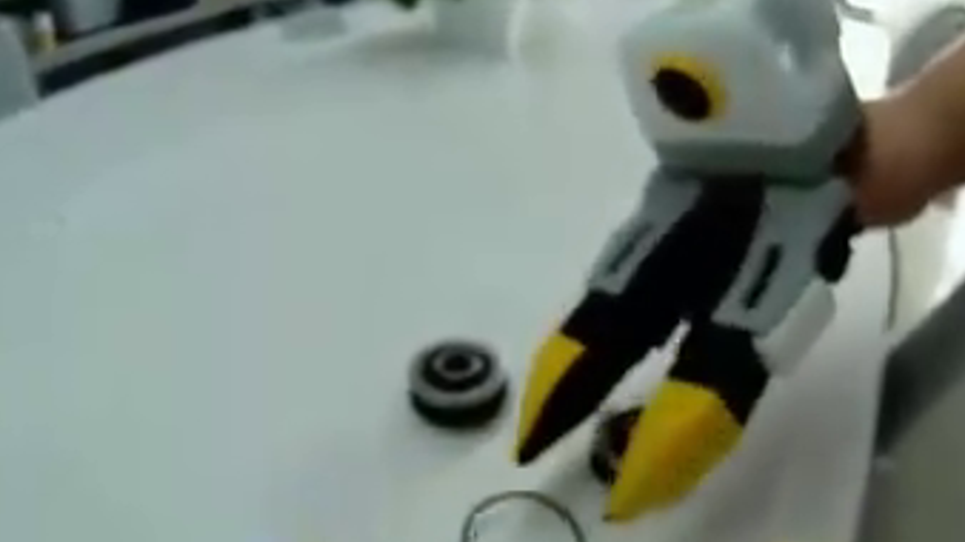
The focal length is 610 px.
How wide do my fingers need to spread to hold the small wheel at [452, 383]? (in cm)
4.1 cm
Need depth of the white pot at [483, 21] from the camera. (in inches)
33.1 in
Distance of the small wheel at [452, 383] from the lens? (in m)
0.252 m
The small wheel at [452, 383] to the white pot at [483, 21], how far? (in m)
0.728 m
